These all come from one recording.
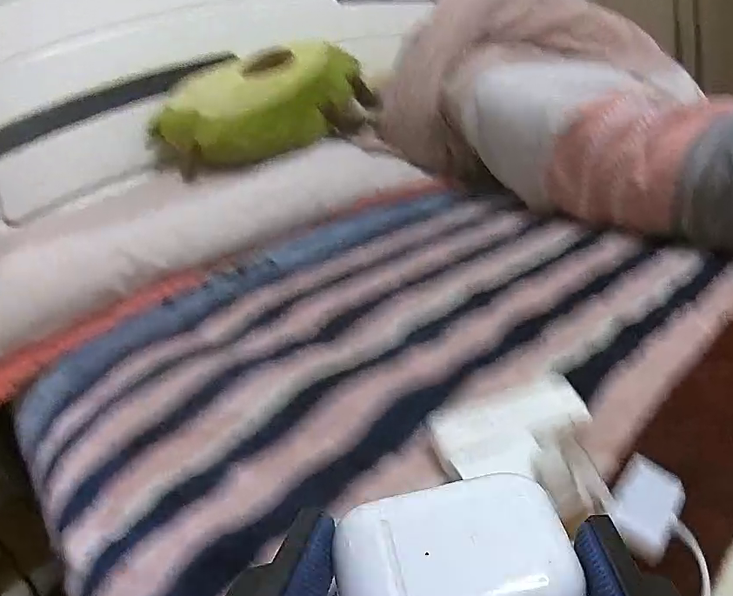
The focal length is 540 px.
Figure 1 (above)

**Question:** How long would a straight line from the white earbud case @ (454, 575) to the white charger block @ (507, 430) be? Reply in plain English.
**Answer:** My estimate is 17.9 cm.

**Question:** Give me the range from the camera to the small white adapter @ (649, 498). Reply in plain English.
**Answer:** Depth: 19.6 cm.

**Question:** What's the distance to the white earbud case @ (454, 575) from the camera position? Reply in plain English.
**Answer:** Its depth is about 9.5 cm.

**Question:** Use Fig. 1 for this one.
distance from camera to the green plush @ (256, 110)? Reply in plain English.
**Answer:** Roughly 73.0 cm.

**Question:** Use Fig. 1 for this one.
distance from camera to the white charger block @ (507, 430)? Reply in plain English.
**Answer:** That's 26.4 cm.

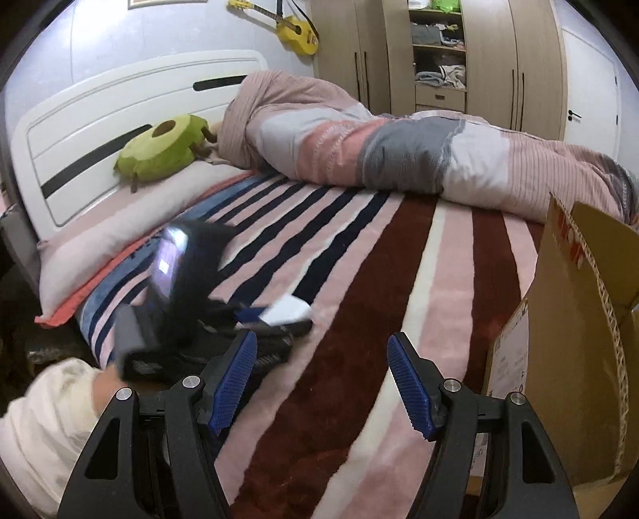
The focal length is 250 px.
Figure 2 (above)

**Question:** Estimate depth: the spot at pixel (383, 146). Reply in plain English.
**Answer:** The camera is 45.9 cm from the spot at pixel (383, 146).

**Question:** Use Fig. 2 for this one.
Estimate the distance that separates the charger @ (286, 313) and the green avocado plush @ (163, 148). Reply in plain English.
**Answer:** That's roughly 64.9 cm.

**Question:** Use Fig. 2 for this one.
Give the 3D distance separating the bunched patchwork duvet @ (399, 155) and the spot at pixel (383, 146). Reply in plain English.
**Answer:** Best guess: 4.5 cm.

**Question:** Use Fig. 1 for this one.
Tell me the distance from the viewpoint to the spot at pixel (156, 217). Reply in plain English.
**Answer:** Depth: 61.4 cm.

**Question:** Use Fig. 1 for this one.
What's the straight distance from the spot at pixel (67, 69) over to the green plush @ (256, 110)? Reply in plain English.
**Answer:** Best guess: 44.8 cm.

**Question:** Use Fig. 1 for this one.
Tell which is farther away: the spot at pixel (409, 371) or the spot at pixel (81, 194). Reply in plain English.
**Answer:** I'd go with the spot at pixel (81, 194).

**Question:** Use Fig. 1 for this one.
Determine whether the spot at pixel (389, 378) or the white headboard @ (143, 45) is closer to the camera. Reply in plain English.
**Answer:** The spot at pixel (389, 378) is closer.

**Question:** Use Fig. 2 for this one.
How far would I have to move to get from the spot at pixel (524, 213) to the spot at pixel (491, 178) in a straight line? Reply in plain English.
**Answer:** It's about 11.6 cm.

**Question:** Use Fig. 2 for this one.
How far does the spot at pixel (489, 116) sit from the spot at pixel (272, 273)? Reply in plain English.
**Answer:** approx 201.9 cm

